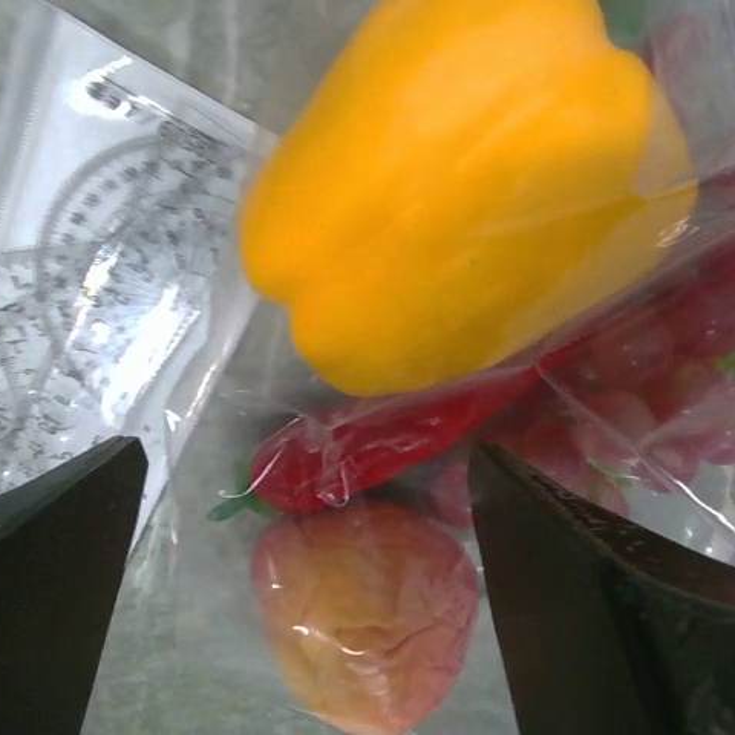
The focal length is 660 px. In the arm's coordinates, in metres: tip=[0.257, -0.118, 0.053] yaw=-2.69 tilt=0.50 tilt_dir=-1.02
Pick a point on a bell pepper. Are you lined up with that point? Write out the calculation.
Bell pepper: pixel (469, 195)
Going straight down, the gripper lands at: (320, 366)
Offset right in the picture ≈ 0.028 m
Offset up in the picture ≈ 0.058 m
Picture right, in the arm's axes = (cos(yaw), sin(yaw)) = (cos(-2.69), sin(-2.69)) = (-0.900, -0.436)
Picture up, in the arm's axes = (-sin(yaw), cos(yaw)) = (0.436, -0.900)
Move = offset right × picture right + offset up × picture up = 0.028 × (-0.900, -0.436) + 0.058 × (0.436, -0.900) = (0.000, -0.064) m
Target = tip + move = (0.257, -0.118) + (0.000, -0.064) = (0.257, -0.182) m
Distance to move = √(0.000² + (-0.064)²) = 0.064 m
Lined up (within 0.02 m)? 0.064 ≥ 0.02, so no
